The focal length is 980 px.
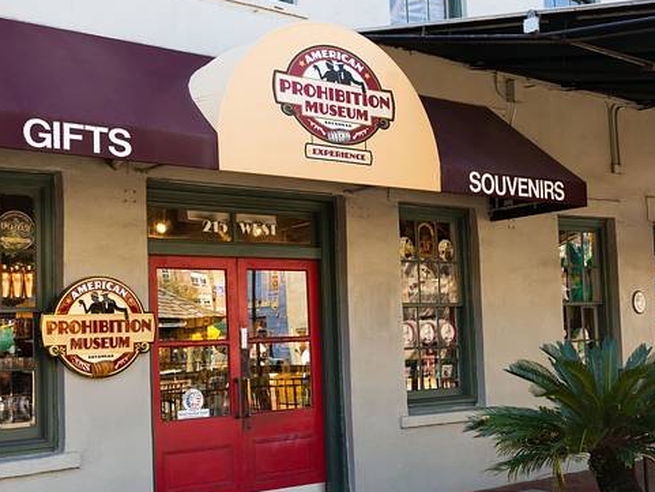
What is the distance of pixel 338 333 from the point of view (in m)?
8.76

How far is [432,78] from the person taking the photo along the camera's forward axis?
31.2 feet

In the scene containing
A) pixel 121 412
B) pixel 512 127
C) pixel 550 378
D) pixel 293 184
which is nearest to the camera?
pixel 550 378

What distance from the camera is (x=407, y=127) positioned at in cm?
763

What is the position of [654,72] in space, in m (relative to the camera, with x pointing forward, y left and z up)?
(9.44, -3.16, 1.67)

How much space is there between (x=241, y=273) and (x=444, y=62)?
10.0 feet

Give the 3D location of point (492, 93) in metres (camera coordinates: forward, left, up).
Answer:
(10.08, -1.70, 1.57)

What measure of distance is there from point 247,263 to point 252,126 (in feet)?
6.39

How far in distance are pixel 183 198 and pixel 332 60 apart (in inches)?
69.2

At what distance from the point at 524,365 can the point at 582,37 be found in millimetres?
2874

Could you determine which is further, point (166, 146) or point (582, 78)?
point (582, 78)

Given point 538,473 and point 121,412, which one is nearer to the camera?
point 121,412

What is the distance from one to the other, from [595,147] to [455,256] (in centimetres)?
253

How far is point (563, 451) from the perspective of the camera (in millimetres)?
5715

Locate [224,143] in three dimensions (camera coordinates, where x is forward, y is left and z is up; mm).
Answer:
(6600, 697, 688)

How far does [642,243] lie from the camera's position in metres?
11.7

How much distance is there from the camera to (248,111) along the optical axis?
6735 mm

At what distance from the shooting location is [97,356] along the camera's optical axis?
280 inches

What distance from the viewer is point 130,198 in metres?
7.43

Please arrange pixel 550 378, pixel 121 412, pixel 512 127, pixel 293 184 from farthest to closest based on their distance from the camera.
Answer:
pixel 512 127
pixel 293 184
pixel 121 412
pixel 550 378

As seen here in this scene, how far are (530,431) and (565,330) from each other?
535 cm

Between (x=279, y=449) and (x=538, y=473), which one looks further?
(x=538, y=473)

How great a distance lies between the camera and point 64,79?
251 inches
